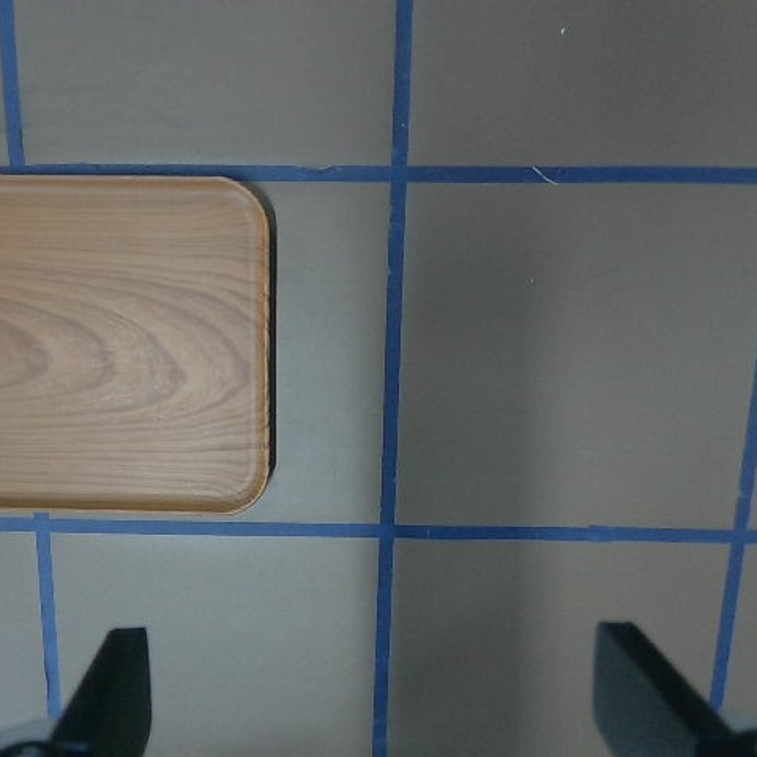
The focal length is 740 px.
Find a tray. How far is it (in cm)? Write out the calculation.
Location: (40, 338)
Opposite edges: (35, 508), (39, 177)
Span in pixels = √((39 − 35)² + (508 − 177)²) = 331 px
Real span ≈ 22.2 cm
Distance from the camera = focal length × real span ÷ span in pixels = 740 × 22.2 ÷ 331 = 49.6 cm
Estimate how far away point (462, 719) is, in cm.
53.8
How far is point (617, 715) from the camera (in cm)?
12.9
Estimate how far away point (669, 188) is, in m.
0.46
